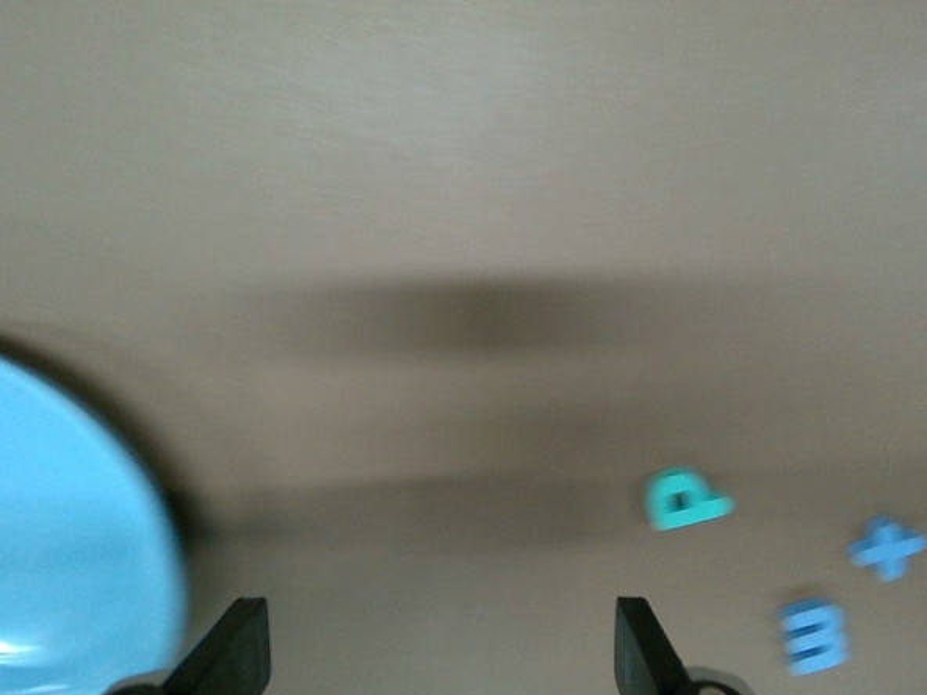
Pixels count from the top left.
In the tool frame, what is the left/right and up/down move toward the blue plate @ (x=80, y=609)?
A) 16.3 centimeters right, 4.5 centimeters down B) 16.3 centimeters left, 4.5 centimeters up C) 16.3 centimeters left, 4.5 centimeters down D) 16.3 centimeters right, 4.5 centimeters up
C)

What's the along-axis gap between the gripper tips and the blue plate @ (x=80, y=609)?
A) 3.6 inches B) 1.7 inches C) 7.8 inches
A)

